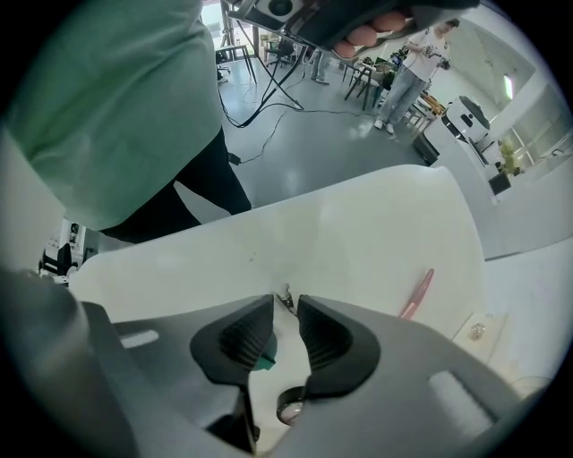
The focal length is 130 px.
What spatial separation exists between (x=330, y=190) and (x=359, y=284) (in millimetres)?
101

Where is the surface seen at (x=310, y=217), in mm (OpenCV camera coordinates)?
(23, -11, 131)

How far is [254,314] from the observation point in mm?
82

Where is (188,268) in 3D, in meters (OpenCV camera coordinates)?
(-0.097, 0.040, 0.114)

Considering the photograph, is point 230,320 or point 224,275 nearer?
point 230,320

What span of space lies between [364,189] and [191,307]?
0.225 metres

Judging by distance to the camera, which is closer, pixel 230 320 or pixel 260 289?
pixel 230 320

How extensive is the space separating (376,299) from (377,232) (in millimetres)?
68

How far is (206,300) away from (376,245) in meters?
0.174

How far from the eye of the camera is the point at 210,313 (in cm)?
6.8

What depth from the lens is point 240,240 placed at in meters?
0.123

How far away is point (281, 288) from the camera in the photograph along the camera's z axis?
111 mm

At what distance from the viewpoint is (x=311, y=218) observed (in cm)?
13.0

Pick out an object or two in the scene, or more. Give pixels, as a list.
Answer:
- pink makeup stick (417, 292)

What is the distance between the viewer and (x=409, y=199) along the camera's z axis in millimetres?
142

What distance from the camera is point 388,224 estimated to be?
0.426ft

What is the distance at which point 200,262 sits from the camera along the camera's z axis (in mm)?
116
